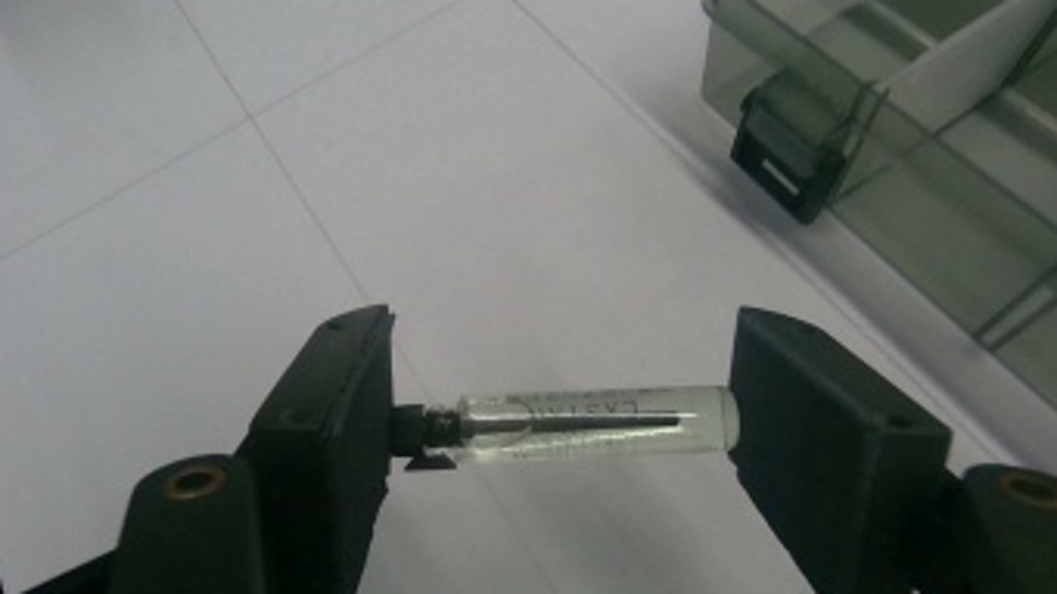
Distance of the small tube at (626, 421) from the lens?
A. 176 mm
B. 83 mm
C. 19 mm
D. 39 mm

B

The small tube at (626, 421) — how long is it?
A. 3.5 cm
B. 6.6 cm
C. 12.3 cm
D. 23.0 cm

A

